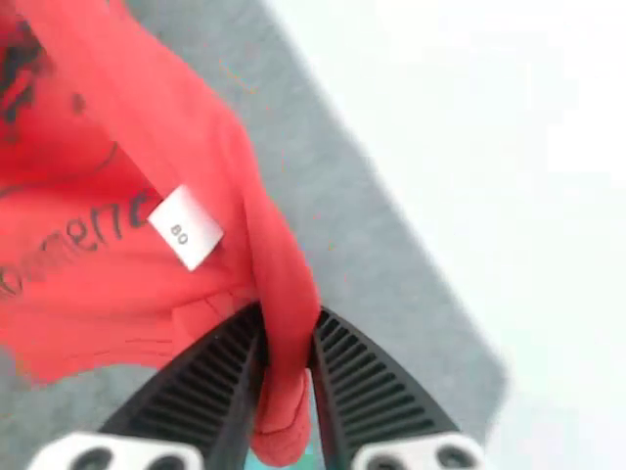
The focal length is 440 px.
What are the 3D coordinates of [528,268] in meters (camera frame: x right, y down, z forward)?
(0.247, 0.040, 0.532)

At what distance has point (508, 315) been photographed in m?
0.581

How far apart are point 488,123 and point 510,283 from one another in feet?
0.676

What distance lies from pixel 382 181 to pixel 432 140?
0.073 metres

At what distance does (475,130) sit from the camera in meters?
0.484

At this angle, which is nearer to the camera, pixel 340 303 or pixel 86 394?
pixel 86 394

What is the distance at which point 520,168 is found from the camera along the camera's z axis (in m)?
0.480

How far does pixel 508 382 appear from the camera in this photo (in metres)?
0.620

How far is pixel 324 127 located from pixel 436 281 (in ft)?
0.781

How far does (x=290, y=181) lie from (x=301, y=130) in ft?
0.180

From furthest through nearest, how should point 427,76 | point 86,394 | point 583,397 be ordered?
point 583,397
point 427,76
point 86,394

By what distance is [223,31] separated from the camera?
0.390 meters

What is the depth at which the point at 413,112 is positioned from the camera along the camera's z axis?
492mm

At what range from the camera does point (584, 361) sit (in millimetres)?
552

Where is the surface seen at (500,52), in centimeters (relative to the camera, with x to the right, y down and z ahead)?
(17.4, -18.0, 43.6)

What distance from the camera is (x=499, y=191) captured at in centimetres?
50.3

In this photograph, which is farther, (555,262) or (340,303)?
(555,262)

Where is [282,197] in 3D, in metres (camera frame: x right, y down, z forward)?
(-0.038, -0.036, 0.415)

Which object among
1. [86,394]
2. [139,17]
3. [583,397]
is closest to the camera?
[86,394]

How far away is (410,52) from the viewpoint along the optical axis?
452mm

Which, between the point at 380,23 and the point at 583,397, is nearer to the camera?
the point at 380,23

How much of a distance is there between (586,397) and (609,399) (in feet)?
0.089

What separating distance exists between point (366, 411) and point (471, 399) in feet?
1.767
